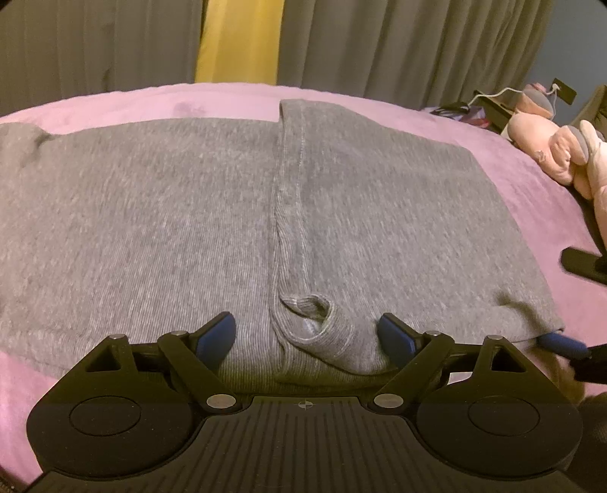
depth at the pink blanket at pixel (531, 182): 0.388 metres
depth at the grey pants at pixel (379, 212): 0.211 metres
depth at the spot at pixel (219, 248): 0.163 metres
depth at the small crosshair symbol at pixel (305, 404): 0.061 metres
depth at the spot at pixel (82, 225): 0.148 metres
